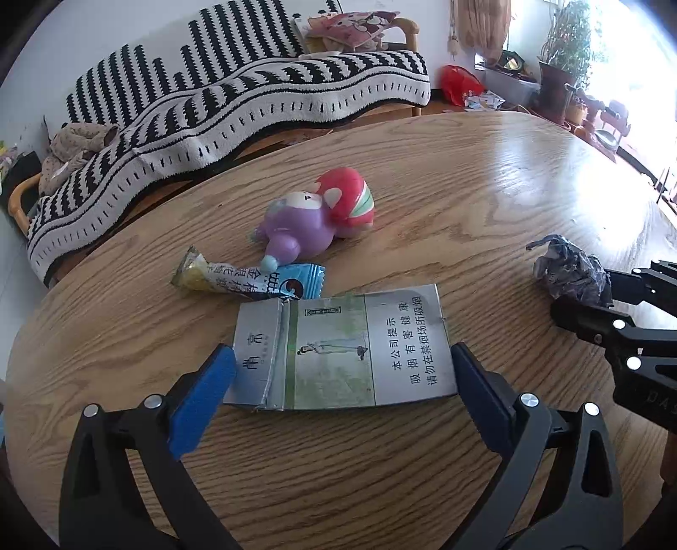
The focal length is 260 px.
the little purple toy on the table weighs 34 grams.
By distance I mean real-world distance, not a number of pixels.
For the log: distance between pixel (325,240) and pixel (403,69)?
93.5 centimeters
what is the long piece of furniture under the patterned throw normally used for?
it's normally used for sitting on.
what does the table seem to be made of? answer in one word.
wood
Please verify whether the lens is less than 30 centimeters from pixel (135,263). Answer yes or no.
yes
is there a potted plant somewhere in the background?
yes, there is
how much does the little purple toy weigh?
34 grams
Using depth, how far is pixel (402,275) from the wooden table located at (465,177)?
13.1 centimeters
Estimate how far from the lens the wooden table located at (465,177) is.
20.6 centimeters
